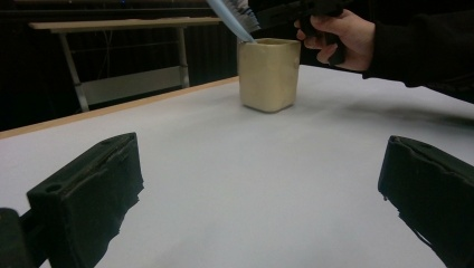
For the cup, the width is 0.098 m.
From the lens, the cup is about 0.369 m away.
